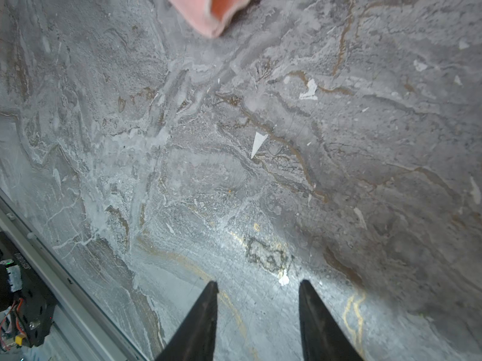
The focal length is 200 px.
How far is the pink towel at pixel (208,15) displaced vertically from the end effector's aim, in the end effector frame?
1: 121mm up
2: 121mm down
1
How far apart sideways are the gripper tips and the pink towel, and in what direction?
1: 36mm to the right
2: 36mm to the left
2
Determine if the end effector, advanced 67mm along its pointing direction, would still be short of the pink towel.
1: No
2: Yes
2
